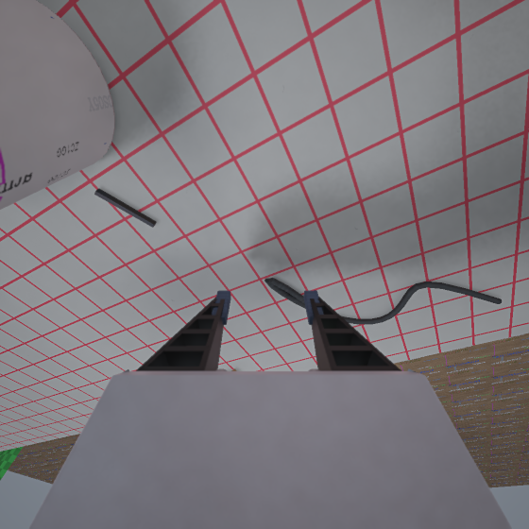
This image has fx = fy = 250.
### Should the TCP slide left or right to align with the driver bit at pixel (125,207)? Tell me briefly.
The driver bit at pixel (125,207)? left.

### Verify: TCP axis passes within 0.7 inches of the spot at (315,278). Reply YES or NO.
NO

### In 3D, how far are the fingertips from the spot at (250,281)? Answer in a sentence.
Distance is 1.7 inches.

### Measure the gap from the fingertips to the spot at (59,9). Tell me briefly.
6.6 inches, roughly.

